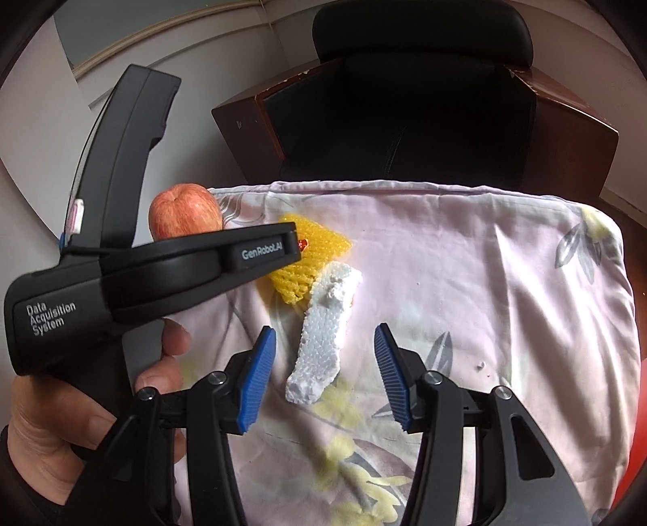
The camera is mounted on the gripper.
Give me the range from the camera to pixel column 226, row 68. Give it in inches. Answer in JSON.
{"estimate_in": 30.2}
Given 4 in, is the white foam strip @ column 324, row 340 nearer the camera than that? Answer in JSON.
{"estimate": false}
From this vantage point, how far off is pixel column 497, row 115? Give it in inches. Answer in JSON.
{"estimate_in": 18.4}
Give the depth of pixel column 279, row 414 relative to the camera. Give it in inches. Answer in JSON.
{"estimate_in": 5.2}
Need to know the nearer one: pixel column 237, row 263 or pixel column 278, row 168. Answer in JSON.
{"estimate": "pixel column 237, row 263"}
distance camera pixel column 348, row 196
Give it in inches. Answer in JSON.
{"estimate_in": 8.4}
Pixel column 497, row 115 is how far from the white foam strip @ column 324, row 340? Give it in inches. Answer in JSON.
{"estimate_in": 29.1}
